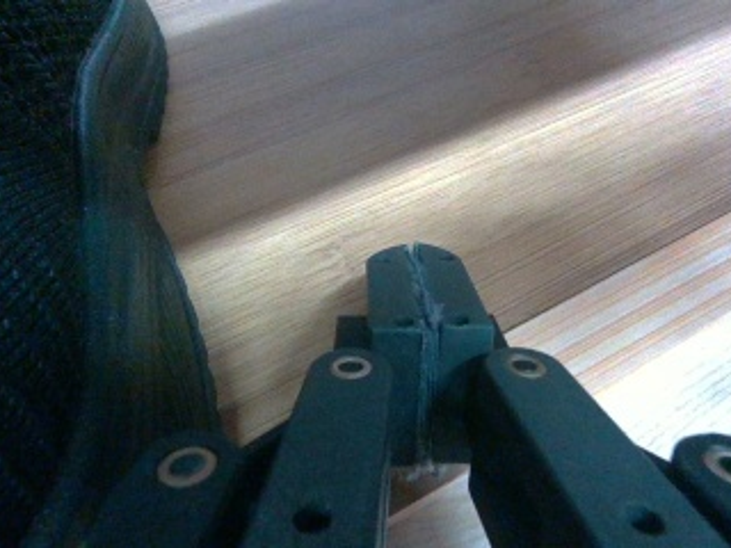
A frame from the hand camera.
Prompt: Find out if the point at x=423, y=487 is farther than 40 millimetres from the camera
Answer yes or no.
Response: yes

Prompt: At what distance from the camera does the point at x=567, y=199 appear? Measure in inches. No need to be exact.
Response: Its depth is about 5 inches.

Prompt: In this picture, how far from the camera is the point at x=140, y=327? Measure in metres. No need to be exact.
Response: It's roughly 0.08 metres from the lens.

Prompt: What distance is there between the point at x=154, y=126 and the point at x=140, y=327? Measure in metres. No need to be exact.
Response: Estimated: 0.09 metres.

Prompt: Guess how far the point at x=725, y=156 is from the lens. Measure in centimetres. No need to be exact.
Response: 14 centimetres, roughly.

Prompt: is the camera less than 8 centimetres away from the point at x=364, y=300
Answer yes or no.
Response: no

